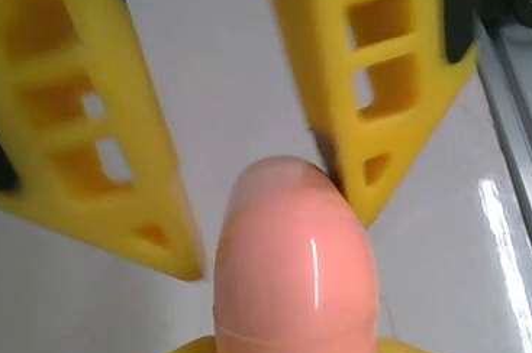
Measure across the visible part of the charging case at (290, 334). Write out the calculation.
True size ≈ 1.9 cm
Edges: (215, 334), (376, 334)
Size in pixels = 376 - 215 = 161 px
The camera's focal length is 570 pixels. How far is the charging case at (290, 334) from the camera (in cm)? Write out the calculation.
Depth = focal length × true size / size in pixels = 570 × 1.9 / 161 = 6.7 cm
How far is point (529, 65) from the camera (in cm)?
34.7
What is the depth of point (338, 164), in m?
0.095
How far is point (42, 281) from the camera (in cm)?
30.2
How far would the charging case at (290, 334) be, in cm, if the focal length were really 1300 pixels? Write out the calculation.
Depth = focal length × true size / size in pixels = 1300 × 1.9 / 161 = 15.3 cm
